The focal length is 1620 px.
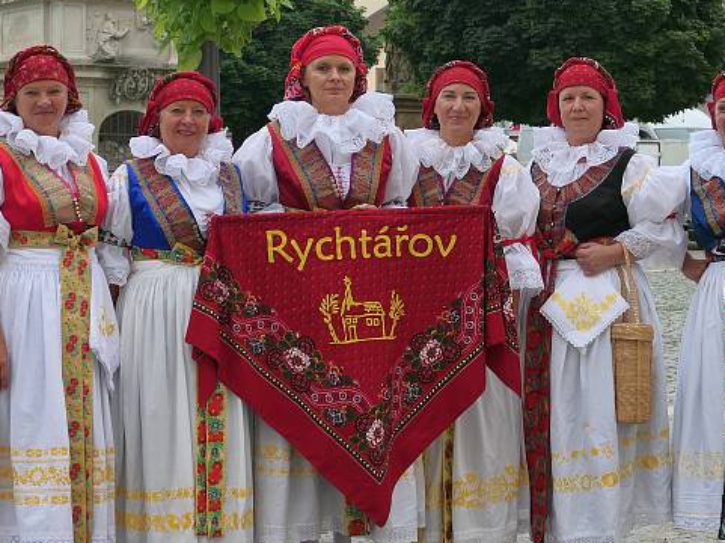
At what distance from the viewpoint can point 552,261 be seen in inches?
260

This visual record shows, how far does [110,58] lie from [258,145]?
19514 millimetres

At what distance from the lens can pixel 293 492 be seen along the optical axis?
612 centimetres

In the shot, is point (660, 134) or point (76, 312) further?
point (660, 134)

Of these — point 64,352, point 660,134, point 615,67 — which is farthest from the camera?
point 660,134

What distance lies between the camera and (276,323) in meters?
6.06

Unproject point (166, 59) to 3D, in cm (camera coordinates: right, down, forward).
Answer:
(-315, -340, 2585)

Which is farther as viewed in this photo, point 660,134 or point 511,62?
point 660,134

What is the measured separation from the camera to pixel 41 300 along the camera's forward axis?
18.7 feet

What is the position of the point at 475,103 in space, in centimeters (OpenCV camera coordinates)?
(46, -68, 653)

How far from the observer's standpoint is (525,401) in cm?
660

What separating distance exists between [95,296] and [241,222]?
0.60m

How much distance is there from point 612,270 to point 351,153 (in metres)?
1.22

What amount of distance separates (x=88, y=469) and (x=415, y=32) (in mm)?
26581

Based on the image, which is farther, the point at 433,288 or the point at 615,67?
the point at 615,67

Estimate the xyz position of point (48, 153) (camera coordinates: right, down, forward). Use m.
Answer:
(-1.13, -0.42, 5.79)

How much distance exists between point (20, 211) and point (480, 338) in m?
1.83

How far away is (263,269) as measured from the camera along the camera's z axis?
6.01 meters

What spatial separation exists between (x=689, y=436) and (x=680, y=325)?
8.86m

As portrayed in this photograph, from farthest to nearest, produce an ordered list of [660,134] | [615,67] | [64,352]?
[660,134] → [615,67] → [64,352]

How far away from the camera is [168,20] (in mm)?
6293

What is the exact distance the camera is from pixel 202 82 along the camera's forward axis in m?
6.10

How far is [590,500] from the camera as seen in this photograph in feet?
21.1
